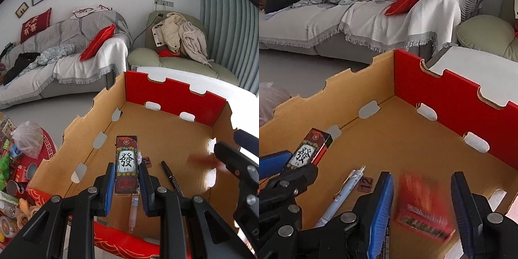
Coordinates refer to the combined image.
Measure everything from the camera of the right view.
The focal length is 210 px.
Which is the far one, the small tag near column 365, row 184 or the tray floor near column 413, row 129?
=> the tray floor
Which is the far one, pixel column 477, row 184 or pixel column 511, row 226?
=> pixel column 477, row 184
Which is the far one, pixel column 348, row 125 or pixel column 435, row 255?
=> pixel column 348, row 125
